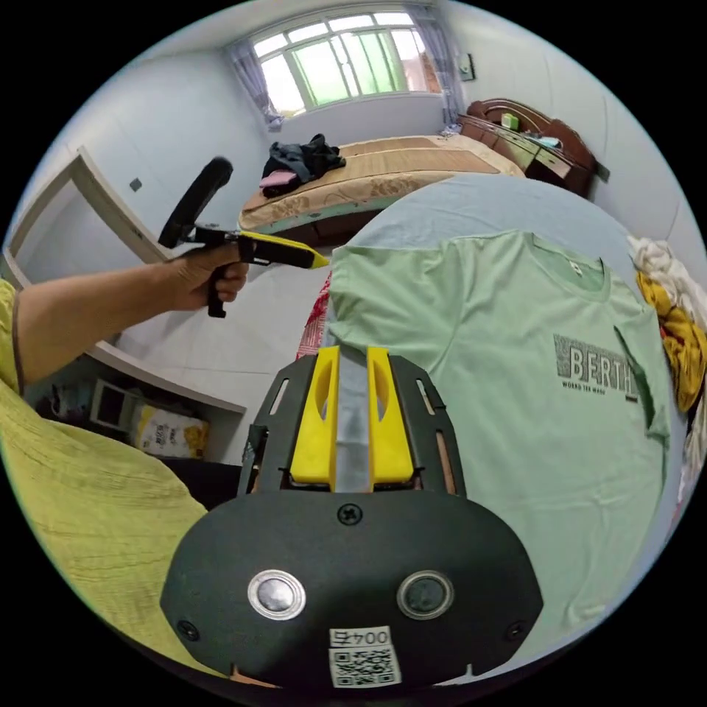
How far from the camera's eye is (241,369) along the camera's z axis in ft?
5.279

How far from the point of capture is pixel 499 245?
329 millimetres

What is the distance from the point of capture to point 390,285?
336 mm

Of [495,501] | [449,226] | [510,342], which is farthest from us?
[449,226]

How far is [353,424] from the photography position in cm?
26.9

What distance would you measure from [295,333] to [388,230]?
131.6cm

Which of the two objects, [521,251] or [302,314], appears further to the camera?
[302,314]

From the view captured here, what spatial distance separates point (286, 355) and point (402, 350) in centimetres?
141.2

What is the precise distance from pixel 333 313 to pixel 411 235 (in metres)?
0.251

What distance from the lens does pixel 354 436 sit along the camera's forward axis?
263 millimetres

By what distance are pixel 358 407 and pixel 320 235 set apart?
6.753 ft

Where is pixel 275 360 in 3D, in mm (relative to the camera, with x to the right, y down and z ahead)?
(-633, -1, 1568)

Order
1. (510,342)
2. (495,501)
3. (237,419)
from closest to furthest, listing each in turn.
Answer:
(495,501) < (510,342) < (237,419)

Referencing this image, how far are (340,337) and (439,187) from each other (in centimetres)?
59.0

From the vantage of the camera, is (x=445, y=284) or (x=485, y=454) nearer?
(x=485, y=454)

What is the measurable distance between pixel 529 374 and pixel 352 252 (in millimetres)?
382

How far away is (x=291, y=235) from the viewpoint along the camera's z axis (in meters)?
1.762

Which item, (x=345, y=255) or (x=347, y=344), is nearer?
(x=347, y=344)

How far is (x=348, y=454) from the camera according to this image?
258mm

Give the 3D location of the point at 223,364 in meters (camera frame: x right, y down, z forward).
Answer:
(-1.202, 0.033, 1.672)

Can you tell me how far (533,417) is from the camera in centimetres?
21.5

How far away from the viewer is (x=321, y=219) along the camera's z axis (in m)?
1.624

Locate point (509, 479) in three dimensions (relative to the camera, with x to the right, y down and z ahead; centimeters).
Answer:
(20.0, 15.3, 19.6)
